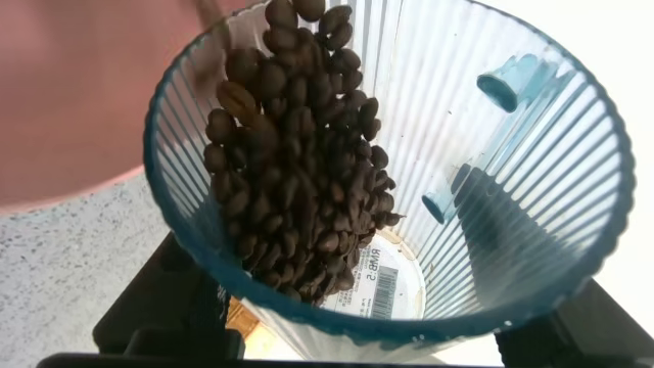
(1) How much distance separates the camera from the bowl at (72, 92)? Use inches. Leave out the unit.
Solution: 4.4
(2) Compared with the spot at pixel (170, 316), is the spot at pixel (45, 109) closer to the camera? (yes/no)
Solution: No.
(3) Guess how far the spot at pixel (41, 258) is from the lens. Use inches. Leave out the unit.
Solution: 8.9
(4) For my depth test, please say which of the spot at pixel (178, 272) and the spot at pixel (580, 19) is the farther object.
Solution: spot at pixel (580, 19)
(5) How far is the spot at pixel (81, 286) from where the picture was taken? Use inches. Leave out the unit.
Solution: 11.0
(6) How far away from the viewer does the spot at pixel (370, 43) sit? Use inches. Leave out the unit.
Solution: 4.9
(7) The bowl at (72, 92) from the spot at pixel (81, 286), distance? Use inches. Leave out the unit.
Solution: 9.3
